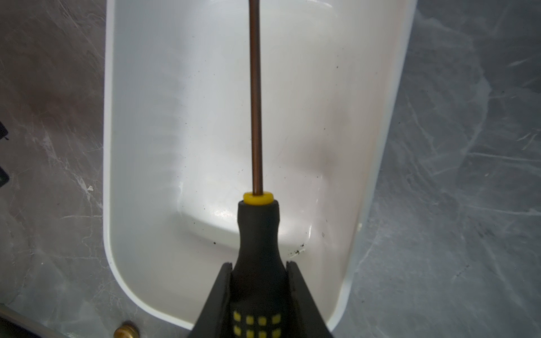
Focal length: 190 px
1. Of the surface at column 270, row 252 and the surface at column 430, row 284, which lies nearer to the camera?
The surface at column 270, row 252 sits closer.
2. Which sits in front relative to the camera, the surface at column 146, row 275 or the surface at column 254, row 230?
The surface at column 254, row 230 is nearer.
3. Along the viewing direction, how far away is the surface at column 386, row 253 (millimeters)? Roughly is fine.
About 164 mm from the camera.
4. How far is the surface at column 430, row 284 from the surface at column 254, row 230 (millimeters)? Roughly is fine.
Estimated: 180 mm.
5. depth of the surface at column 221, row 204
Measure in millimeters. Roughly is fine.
About 182 mm from the camera.
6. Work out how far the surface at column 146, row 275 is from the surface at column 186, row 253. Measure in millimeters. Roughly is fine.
Approximately 36 mm.
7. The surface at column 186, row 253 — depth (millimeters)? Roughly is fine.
Estimated at 177 mm.
